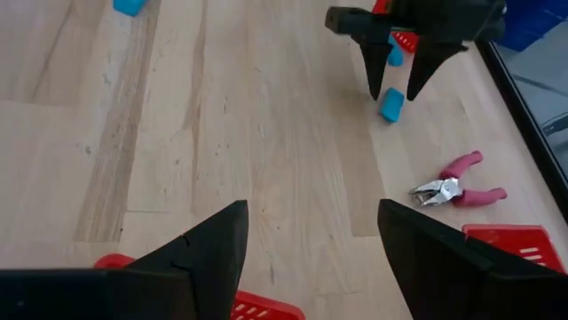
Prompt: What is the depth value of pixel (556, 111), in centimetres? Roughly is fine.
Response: Somewhere near 234 centimetres.

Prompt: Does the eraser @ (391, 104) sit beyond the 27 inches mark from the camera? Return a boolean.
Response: false

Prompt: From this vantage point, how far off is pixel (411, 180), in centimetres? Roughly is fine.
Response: About 31 centimetres from the camera.

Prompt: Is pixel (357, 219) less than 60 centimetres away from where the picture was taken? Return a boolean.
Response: true

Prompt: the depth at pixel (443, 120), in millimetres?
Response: About 388 millimetres from the camera.

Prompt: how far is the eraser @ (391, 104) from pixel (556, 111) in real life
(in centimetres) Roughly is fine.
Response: 291 centimetres or so.

